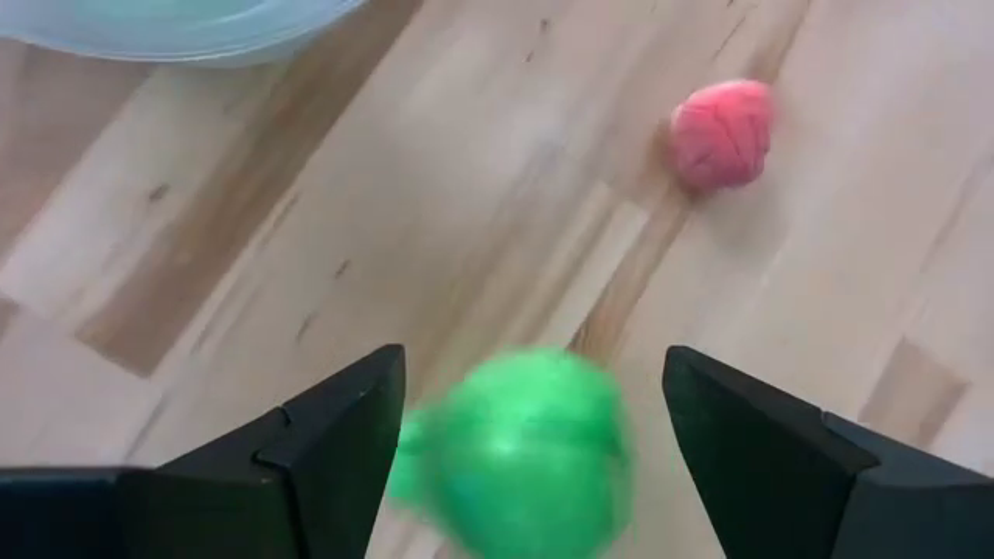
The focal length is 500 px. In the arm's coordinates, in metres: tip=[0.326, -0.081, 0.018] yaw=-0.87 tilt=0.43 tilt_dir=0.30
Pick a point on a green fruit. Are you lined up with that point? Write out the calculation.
Green fruit: at (521, 452)
Going straight down, the gripper lands at: (526, 362)
Error right in the image ≈ -0.006 m
Error up in the image ≈ -0.018 m
Image right, in the arm's axes = (cos(yaw), sin(yaw)) = (cos(-0.87), sin(-0.87)) = (0.645, -0.764)
Image up, in the arm's axes = (-sin(yaw), cos(yaw)) = (0.764, 0.645)
Move = error right * image right + error up * image up = -0.006 * (0.645, -0.764) + (-0.018) * (0.764, 0.645) = (-0.018, -0.007) m
Goal = tip + move = (0.326, -0.081) + (-0.018, -0.007) = (0.308, -0.088) m
Length of the move = sqrt((-0.018)^2 + (-0.007)^2) = 0.019 m
Lined up (within 0.02 m)? 0.019 < 0.02, so yes
